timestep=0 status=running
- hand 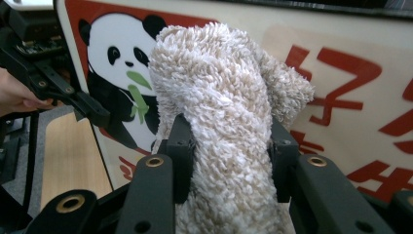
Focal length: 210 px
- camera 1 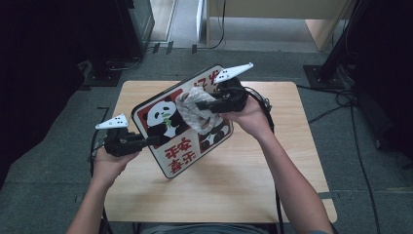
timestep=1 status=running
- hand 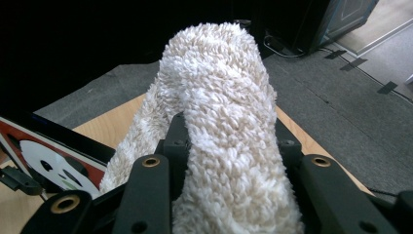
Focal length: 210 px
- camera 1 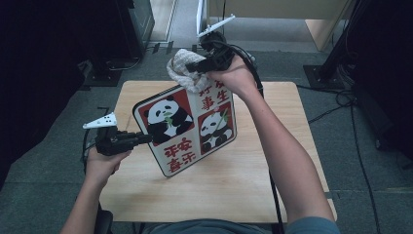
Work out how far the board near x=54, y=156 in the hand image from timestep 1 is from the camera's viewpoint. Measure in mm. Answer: Around 159 millimeters.
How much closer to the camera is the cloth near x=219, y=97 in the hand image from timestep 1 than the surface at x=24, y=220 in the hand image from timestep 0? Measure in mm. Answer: 351 millimeters.
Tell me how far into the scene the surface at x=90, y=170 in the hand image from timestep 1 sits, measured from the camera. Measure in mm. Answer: Around 147 millimeters.
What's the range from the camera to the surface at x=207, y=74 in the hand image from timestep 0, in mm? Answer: Around 86 millimeters.
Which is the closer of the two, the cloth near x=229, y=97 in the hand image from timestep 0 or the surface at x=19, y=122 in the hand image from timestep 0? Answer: The cloth near x=229, y=97 in the hand image from timestep 0.
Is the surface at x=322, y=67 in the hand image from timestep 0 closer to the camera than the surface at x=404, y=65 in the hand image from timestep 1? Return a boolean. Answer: True
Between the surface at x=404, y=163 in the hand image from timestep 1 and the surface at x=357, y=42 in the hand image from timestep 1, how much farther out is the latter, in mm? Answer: Around 516 millimeters.
